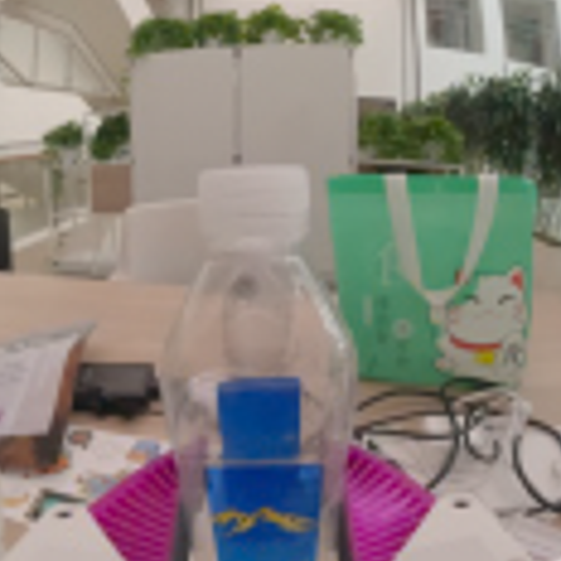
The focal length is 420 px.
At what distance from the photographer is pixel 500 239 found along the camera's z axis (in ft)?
1.387

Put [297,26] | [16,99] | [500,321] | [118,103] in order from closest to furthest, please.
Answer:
[500,321] → [297,26] → [16,99] → [118,103]

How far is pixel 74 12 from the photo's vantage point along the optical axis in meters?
4.466

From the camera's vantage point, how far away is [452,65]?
17.631 ft

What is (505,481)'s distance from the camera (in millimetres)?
323

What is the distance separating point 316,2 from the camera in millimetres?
6045

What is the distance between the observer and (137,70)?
2.571m

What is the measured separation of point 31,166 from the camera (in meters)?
4.371

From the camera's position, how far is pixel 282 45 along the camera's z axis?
244.5 cm

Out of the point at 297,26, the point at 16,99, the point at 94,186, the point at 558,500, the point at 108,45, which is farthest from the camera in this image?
the point at 108,45

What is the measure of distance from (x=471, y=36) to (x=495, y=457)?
6.521 m

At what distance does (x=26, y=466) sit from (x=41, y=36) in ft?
19.593

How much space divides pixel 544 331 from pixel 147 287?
784mm

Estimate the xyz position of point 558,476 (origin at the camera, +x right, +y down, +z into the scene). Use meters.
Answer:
(0.281, 0.195, 0.317)

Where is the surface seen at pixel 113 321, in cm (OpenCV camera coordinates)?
(-28.1, 7.0, 67.4)

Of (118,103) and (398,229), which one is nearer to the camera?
(398,229)

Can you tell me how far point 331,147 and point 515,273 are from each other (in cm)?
236.9

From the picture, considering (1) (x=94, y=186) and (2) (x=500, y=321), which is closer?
(2) (x=500, y=321)

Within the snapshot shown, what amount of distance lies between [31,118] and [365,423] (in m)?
5.311

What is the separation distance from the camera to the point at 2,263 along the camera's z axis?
131.7cm

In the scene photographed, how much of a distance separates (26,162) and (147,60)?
2642 mm

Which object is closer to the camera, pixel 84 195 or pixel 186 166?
pixel 186 166

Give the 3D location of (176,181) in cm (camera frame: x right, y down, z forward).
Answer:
(-71.6, -68.7, 280.9)
